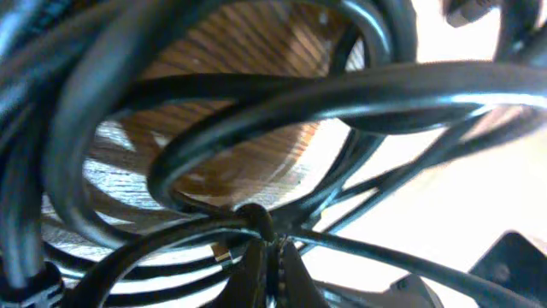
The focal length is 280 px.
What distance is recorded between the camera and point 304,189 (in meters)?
0.17

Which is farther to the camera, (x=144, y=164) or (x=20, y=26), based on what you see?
(x=144, y=164)

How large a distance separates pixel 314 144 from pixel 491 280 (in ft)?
0.36

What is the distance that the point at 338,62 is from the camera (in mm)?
95

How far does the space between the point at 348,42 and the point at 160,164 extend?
6.9cm

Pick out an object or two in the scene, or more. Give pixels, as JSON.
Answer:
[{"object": "cables", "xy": [198, 228]}]

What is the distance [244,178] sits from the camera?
0.12 metres

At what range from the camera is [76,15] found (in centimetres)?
4.4

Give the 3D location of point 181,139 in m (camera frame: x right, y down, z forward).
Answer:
(-0.023, -0.004, 0.068)

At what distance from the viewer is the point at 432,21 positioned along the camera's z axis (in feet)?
0.40

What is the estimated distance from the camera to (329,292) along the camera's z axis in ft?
0.39

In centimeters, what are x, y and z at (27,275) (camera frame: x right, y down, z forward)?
(-6.0, 2.9, 6.6)

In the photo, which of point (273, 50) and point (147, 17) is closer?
point (147, 17)

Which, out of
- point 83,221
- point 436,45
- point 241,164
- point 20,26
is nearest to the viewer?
point 20,26

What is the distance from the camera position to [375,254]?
101mm

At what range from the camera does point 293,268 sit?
0.07m

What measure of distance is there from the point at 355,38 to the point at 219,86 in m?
0.05

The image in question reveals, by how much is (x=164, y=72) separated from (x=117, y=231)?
0.05m
